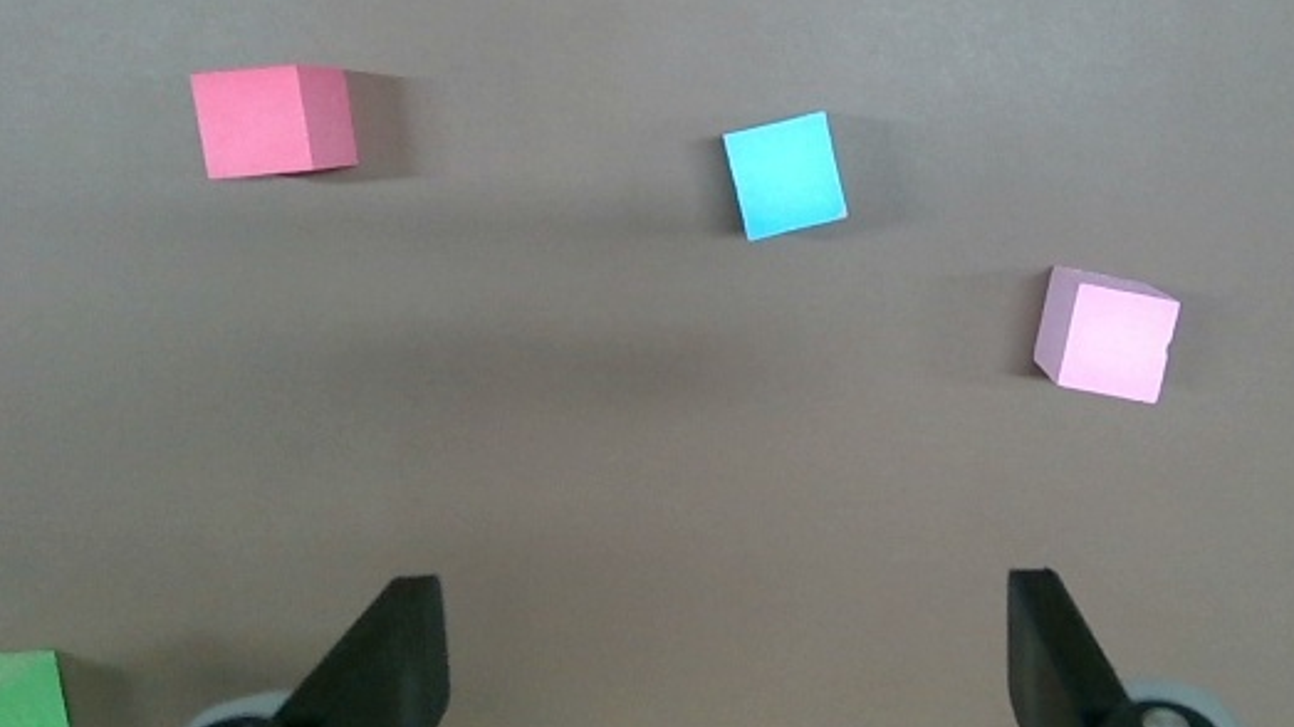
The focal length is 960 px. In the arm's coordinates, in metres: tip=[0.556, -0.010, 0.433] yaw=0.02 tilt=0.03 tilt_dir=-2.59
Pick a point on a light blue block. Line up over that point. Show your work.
Light blue block: pixel (783, 159)
Going straight down, the gripper lands at: (784, 241)
Gap right in the picture ~ 0.001 m
Gap up in the picture ~ 0.055 m
Picture right, in the arm's axes = (cos(yaw), sin(yaw)) = (cos(0.02), sin(0.02)) = (1.000, 0.020)
Picture up, in the arm's axes = (-sin(yaw), cos(yaw)) = (-0.020, 1.000)
Move = gap right * picture right + gap up * picture up = 0.001 * (1.000, 0.020) + 0.055 * (-0.020, 1.000) = (0.000, 0.055) m
New position = tip + move = (0.556, -0.010) + (0.000, 0.055) = (0.556, 0.045) m
Distance to move = sqrt(0.000**2 + 0.055**2) = 0.055 m
Lined up to begin with (within 0.02 m)? 0.055 >= 0.02, so no
